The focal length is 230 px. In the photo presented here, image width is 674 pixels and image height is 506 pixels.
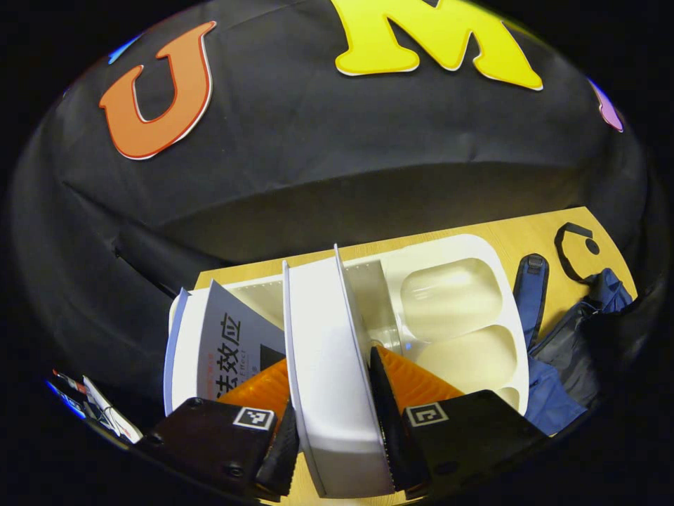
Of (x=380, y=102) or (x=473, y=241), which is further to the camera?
(x=380, y=102)

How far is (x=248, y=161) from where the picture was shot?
287 mm

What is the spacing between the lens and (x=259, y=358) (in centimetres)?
13.7

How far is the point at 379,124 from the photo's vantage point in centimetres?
24.5

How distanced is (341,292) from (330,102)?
26.9cm

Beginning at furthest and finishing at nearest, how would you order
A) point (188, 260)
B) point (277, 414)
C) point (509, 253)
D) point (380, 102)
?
1. point (188, 260)
2. point (509, 253)
3. point (380, 102)
4. point (277, 414)

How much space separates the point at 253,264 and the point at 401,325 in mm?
389

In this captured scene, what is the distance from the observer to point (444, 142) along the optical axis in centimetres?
25.2

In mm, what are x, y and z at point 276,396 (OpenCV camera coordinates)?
(-27, 71, 75)

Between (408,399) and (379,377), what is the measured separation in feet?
0.09

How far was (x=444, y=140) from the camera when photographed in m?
0.25

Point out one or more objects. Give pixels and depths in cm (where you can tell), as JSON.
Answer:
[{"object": "grey book", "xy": [225, 337], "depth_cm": 11.2}, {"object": "white bookshelf", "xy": [456, 246], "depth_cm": 17.0}, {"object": "blue schoolbag", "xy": [547, 400]}, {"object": "white book", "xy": [323, 337], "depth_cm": 9.3}]

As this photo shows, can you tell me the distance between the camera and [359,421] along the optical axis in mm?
63

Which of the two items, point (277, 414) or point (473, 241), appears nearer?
point (277, 414)

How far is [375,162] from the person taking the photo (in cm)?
28.6

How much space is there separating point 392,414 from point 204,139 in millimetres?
395

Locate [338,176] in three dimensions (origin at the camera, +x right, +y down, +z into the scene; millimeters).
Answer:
(1, -127, 305)

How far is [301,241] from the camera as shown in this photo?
1.368 ft
